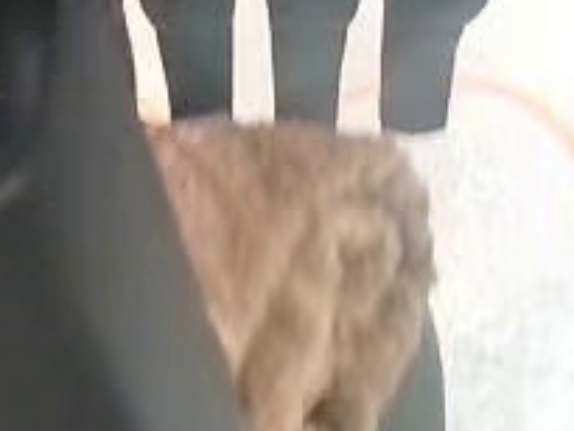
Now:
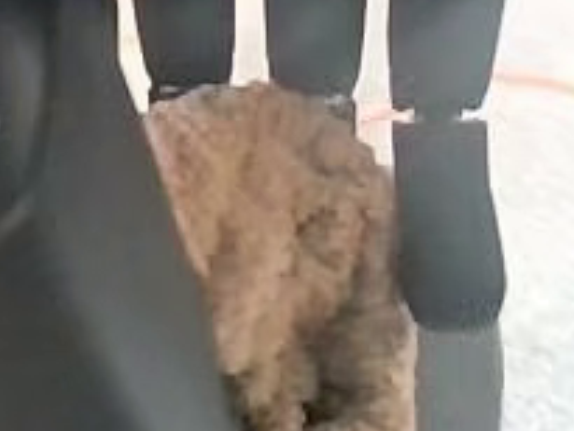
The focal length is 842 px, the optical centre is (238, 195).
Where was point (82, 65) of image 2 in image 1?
on the gripper
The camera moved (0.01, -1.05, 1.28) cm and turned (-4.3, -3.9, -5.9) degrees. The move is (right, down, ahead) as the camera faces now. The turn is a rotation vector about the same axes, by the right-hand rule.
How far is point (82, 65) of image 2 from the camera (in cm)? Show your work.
Same point in image 1: it moves with the camera, so can't triangulate
Depth ~ 6.4 cm
